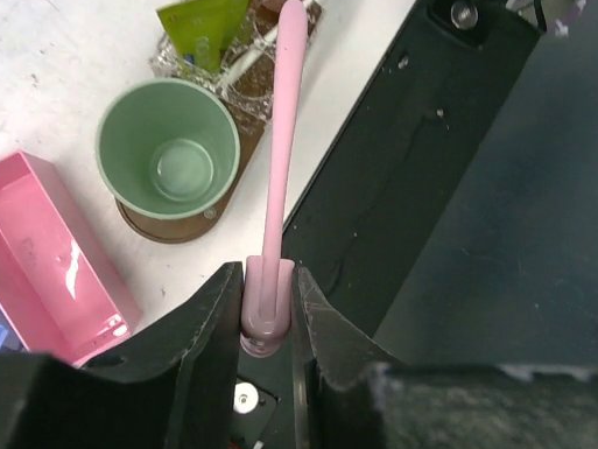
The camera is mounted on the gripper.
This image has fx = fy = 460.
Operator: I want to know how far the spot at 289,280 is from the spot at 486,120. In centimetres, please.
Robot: 43.4 cm
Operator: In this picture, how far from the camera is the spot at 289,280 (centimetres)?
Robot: 12.7 cm
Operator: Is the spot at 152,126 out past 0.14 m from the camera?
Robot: yes
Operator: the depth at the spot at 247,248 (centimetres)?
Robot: 44.5 cm
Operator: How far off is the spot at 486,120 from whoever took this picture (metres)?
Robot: 0.491 m
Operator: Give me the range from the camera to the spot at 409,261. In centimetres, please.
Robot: 47.6 cm
